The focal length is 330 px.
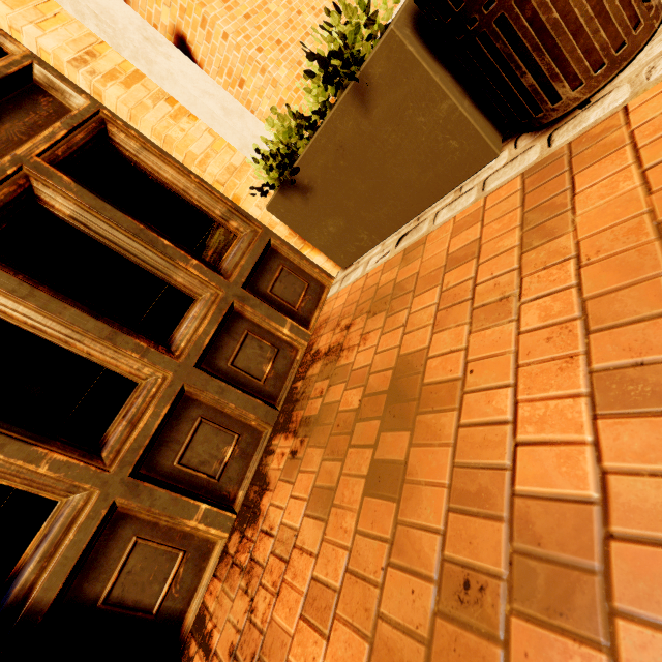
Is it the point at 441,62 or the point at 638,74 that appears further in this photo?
the point at 441,62

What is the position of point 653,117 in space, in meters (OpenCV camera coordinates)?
(1.17, -0.77, 1.20)

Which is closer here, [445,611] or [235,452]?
[445,611]

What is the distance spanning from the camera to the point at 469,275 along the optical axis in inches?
60.5

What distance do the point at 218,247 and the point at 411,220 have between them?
160 cm

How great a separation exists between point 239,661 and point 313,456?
0.88 meters

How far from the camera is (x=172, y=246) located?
2.44 meters

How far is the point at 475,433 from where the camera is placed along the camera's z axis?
1.07 metres

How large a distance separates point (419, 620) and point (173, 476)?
5.64 feet

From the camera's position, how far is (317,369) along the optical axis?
237cm

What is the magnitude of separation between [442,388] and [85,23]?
3.47m

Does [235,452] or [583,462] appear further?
[235,452]

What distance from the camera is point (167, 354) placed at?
2.25 meters

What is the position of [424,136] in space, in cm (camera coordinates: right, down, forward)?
(51, -107, 181)

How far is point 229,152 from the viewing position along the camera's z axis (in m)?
2.80

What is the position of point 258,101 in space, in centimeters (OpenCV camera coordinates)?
(-81, -256, 370)

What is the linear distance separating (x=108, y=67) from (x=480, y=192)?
9.09 feet

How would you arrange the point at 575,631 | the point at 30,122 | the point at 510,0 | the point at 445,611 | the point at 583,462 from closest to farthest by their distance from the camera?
the point at 575,631, the point at 583,462, the point at 445,611, the point at 510,0, the point at 30,122

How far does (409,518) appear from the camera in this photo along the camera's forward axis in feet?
3.61

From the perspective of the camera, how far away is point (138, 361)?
2145 mm

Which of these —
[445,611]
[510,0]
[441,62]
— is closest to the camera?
[445,611]

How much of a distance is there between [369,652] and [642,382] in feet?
3.48

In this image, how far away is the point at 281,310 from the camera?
113 inches
